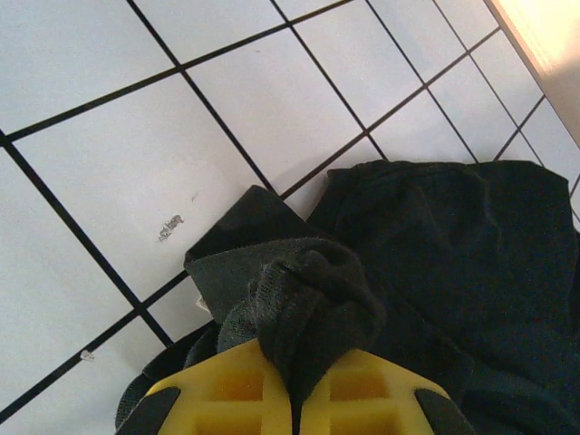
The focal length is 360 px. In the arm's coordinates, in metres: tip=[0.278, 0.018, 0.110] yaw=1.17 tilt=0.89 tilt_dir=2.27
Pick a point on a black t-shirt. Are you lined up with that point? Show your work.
Black t-shirt: pixel (453, 273)
Where the gripper would land if lowered vertically: (197, 342)
Offset right in the picture ≈ 0.184 m
Offset up in the picture ≈ 0.045 m
Picture right, in the arm's axes = (cos(yaw), sin(yaw)) = (cos(1.17), sin(1.17)) = (0.390, 0.921)
Picture up, in the arm's axes = (-sin(yaw), cos(yaw)) = (-0.921, 0.390)
Move = offset right × picture right + offset up × picture up = 0.184 × (0.390, 0.921) + 0.045 × (-0.921, 0.390) = (0.030, 0.187) m
Goal = tip + move = (0.278, 0.018) + (0.030, 0.187) = (0.308, 0.205) m
Distance to move = √(0.030² + 0.187²) = 0.189 m
Lined up (within 0.02 m)? 0.189 ≥ 0.02, so no
